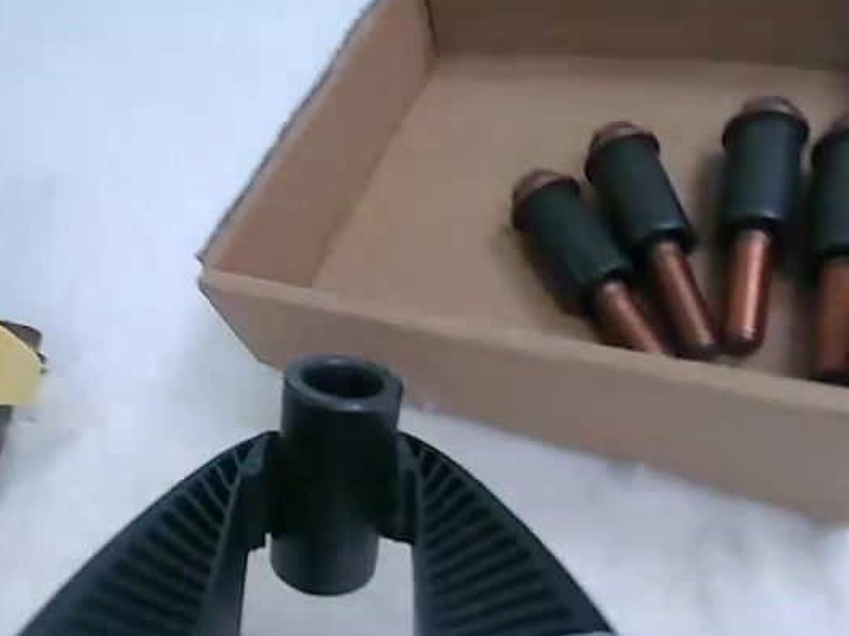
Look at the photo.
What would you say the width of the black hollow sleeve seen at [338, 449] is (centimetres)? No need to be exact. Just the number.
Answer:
2
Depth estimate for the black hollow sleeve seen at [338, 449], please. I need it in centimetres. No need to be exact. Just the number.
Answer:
11
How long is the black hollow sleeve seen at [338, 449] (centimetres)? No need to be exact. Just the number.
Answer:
4
